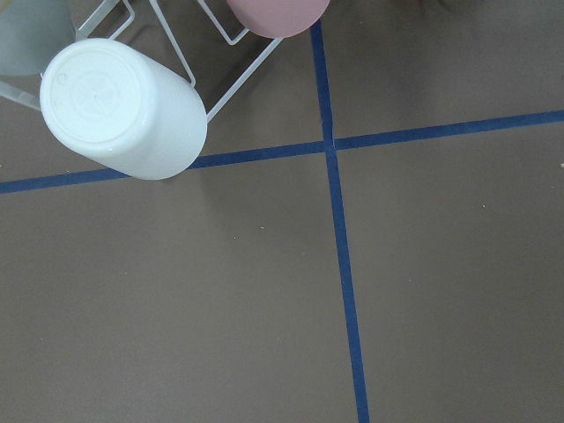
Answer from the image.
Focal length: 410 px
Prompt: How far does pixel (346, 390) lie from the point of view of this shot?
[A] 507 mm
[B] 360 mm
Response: B

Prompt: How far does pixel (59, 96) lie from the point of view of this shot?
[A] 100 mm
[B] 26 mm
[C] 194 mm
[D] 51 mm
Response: C

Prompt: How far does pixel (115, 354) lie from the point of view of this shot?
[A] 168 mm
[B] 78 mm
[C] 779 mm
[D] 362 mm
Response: D

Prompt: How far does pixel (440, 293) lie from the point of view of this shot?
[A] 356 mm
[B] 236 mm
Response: A

